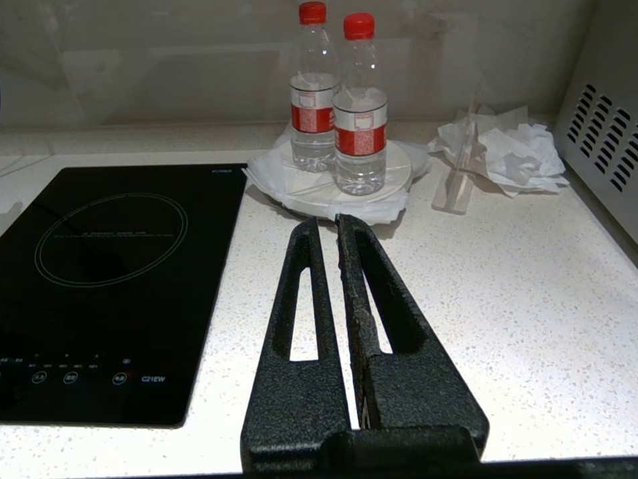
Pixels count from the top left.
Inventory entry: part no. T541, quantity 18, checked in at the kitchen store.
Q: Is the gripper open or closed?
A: The gripper is nearly closed, with only a narrow gap between its fingers.
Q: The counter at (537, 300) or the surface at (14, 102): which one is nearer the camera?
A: the counter at (537, 300)
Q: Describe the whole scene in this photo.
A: A black gripper points forward over a pale speckled counter. A black cooktop is on the left, and two clear bottles with red caps stand on a round, paper-covered object at the back. Crumpled white paper lies near a vented metal appliance on the right.
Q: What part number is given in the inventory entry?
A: The part number is T541.
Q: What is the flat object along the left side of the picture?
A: A black electric cooktop
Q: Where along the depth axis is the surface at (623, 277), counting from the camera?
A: 478 mm
